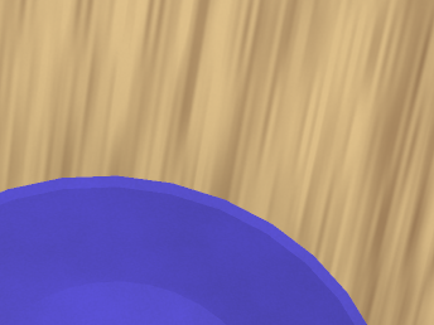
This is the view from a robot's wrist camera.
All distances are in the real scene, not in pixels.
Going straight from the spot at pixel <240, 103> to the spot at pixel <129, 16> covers 4.0 centimeters.
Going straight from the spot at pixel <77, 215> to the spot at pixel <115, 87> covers 3.9 centimeters.
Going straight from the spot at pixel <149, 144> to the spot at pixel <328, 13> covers 6.3 centimeters.
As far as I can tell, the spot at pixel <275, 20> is 20.5 centimeters from the camera.
